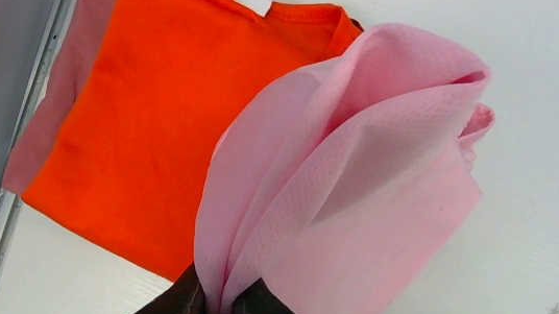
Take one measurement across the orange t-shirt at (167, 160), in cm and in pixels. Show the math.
Actual size ≈ 19.5 cm
Opposite edges: (123, 256), (239, 4)
Size in the image = √((239 - 123)² + (256 - 4)²) = 277 px
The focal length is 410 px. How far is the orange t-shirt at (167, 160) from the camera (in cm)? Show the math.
Distance from the camera = focal length · actual size / size in the image = 410 · 19.5 / 277 = 28.9 cm
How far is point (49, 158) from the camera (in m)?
0.297
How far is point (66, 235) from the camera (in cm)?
37.6
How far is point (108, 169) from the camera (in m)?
0.294
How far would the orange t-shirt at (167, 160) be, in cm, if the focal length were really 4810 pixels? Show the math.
Distance from the camera = focal length · actual size / size in the image = 4810 · 19.5 / 277 = 338.6 cm
